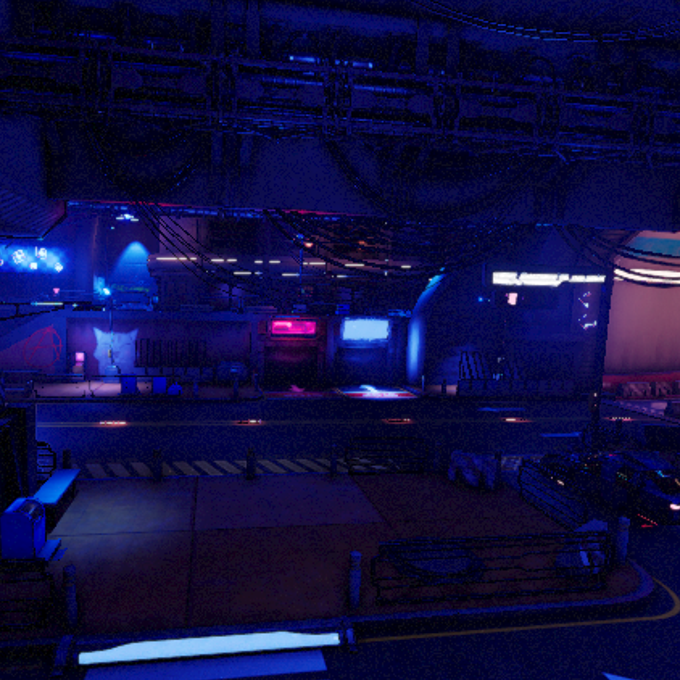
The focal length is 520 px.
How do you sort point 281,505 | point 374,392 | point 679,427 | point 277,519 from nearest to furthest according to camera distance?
point 277,519
point 281,505
point 679,427
point 374,392

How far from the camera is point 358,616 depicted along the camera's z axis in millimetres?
9305

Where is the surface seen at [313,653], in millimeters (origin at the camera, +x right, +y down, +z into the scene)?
(-477, 5308, 8471)

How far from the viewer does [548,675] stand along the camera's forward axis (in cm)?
845

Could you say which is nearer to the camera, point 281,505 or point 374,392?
point 281,505

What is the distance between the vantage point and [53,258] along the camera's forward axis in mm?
42938

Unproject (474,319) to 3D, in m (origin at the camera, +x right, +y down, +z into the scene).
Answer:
(9.15, -1.30, 37.11)

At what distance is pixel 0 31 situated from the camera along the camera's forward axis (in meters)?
10.6

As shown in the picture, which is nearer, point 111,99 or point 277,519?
point 111,99

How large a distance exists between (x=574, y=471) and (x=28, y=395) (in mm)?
26079

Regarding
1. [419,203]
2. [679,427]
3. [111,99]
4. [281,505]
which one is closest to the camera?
[111,99]

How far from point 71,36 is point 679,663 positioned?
17665 millimetres

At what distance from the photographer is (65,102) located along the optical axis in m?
10.1

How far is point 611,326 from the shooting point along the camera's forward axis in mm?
37069

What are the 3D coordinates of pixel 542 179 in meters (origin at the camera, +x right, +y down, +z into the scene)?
(6.07, -4.85, 16.71)

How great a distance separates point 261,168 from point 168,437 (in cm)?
1195

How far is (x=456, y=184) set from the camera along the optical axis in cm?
1643

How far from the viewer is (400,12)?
13.1m

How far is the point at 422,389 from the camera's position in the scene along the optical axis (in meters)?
34.0

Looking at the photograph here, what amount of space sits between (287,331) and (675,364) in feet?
94.7

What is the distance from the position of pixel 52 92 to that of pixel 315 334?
26365mm

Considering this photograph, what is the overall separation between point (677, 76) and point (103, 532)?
2009cm
